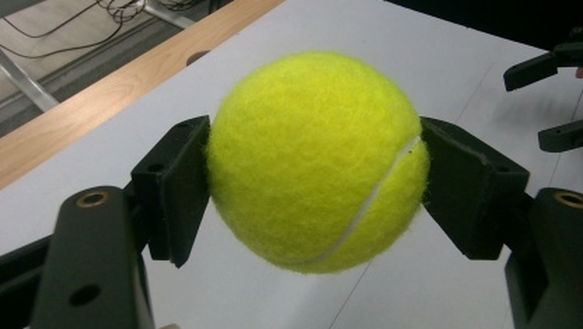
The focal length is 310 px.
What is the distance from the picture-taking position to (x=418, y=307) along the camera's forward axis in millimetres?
212

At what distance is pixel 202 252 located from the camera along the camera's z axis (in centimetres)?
23.8

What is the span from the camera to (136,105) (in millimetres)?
341

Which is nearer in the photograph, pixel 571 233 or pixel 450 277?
pixel 571 233

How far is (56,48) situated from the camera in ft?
5.302

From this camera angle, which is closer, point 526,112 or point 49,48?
point 526,112

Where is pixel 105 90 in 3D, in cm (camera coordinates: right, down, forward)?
(-24.0, -9.6, 39.2)

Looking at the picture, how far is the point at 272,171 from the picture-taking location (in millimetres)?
80

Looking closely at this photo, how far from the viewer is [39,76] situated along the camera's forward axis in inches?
58.13

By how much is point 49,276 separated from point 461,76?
1.344ft

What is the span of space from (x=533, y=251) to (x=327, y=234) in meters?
0.047

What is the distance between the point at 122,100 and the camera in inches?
14.96

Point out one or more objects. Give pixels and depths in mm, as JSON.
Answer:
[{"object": "ball", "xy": [318, 160], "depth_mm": 77}]

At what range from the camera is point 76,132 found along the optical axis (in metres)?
0.350

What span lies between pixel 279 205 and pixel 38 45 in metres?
2.167

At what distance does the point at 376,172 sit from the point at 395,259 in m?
0.178

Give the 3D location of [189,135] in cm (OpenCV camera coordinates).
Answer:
(-3.1, -0.9, 9.4)

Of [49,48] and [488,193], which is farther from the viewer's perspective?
[49,48]
